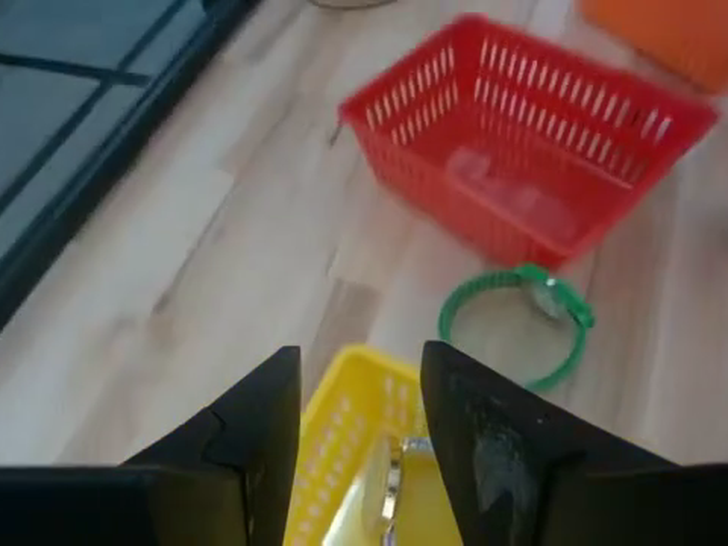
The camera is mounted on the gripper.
**Looking at a transparency of this image from the side where it reads correctly, is the orange basket near (x=724, y=43) to the right or left? Return JSON.**
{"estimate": "right"}

**Suppose the green watch was the goal and the gripper had been traveling to the left as the camera sees it. Has it overshot or stopped short? Return JSON.**
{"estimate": "overshot"}

**A card covers exactly one half of the image, right or left. Which half must it be if the green watch is hidden? Return JSON.**
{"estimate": "right"}

